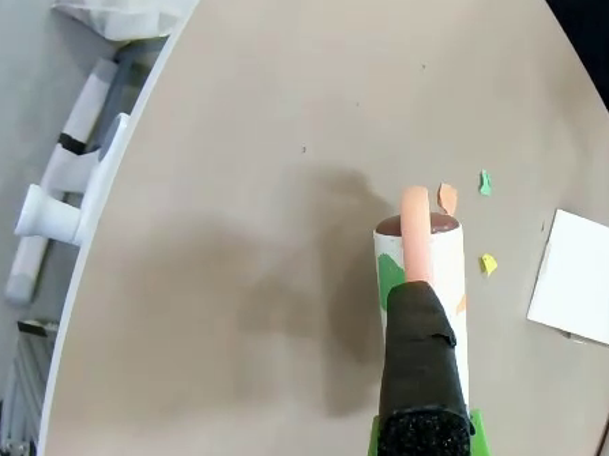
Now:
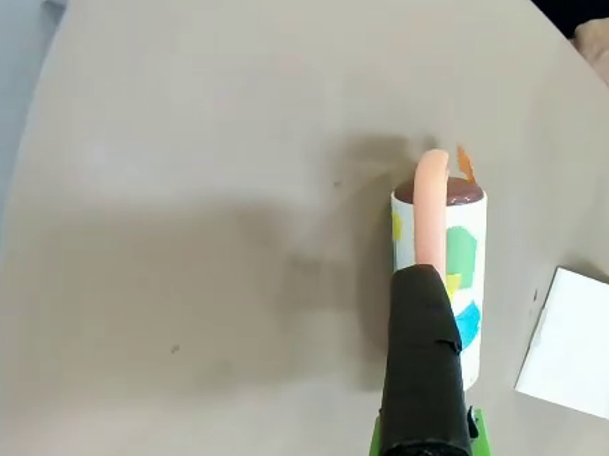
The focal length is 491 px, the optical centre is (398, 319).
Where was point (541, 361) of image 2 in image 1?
[549, 289]
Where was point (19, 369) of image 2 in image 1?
[174, 115]
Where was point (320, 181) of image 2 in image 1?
[415, 61]
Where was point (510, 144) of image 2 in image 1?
[527, 88]
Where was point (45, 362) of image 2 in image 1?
[199, 118]
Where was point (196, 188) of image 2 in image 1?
[341, 29]
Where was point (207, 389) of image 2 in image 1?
[318, 200]
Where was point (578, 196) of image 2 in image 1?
[570, 152]
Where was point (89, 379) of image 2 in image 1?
[230, 148]
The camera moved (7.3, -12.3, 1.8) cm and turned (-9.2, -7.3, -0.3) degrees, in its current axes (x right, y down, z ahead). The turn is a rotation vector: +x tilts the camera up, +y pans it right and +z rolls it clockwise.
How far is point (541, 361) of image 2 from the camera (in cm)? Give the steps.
Same point in image 1: (549, 289)
Lens distortion: small
Corrected for the turn = (549, 289) rotated by (9.2, 7.3, 0.3) degrees = (626, 206)
Parallax in y = 206 - 361 = -155 px
Pixels from centre = 206 - 319 = -113 px
Depth = (focal length × move down - pixels from centre × move ahead) / parallax = (491 × (-12.3) - (-113) × 1.8) / (-155) = (-6039.3 - (-203.4)) / (-155) = -5835.9 / (-155) = 37.7 cm
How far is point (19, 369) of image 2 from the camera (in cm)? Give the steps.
Same point in image 1: (174, 115)
Lens distortion: too large to triangulate
Depth by eye ≈ 14.2 cm
